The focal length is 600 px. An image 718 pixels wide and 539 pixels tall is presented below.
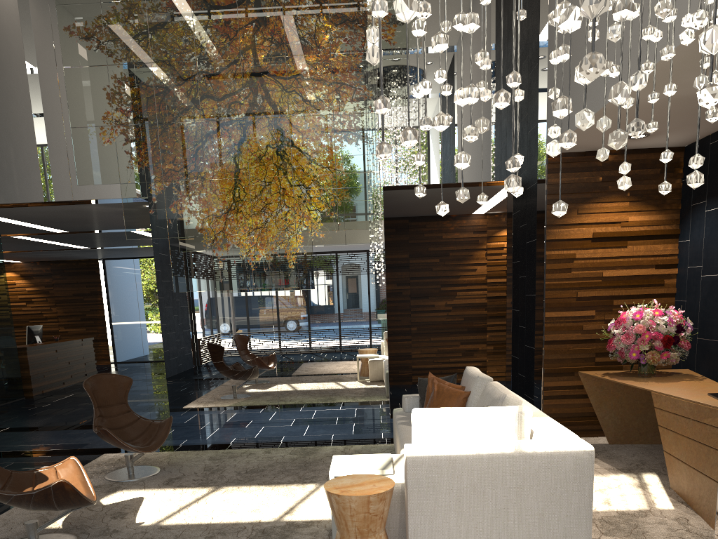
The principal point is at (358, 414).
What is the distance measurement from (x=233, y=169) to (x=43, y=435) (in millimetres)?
4047

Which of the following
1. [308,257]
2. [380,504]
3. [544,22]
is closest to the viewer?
[380,504]

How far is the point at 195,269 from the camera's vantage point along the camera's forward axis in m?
6.46

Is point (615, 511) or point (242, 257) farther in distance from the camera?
point (242, 257)

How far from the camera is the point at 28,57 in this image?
6.94 meters

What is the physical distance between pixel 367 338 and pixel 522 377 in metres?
1.92

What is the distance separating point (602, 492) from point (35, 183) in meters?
7.12

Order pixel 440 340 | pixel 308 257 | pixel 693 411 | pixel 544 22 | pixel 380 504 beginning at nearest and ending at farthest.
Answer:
pixel 380 504, pixel 693 411, pixel 544 22, pixel 308 257, pixel 440 340

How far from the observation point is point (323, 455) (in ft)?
19.7

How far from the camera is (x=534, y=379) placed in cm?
646

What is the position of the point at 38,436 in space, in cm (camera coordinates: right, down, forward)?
(-396, 27, 746)

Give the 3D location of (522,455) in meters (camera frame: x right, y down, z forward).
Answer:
(0.89, 0.22, 3.30)

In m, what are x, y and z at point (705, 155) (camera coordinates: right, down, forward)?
(3.07, -2.30, 5.37)

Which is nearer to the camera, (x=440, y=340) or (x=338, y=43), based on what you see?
(x=338, y=43)

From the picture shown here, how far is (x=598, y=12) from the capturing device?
947 millimetres

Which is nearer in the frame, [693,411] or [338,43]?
[693,411]

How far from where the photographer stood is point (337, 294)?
7.39 meters

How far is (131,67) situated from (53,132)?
1.64 m

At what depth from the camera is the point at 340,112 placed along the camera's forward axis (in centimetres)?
614

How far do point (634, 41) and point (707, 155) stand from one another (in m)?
2.03

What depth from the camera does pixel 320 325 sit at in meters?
7.47

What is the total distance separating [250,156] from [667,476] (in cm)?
498

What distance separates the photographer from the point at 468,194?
68.9 inches
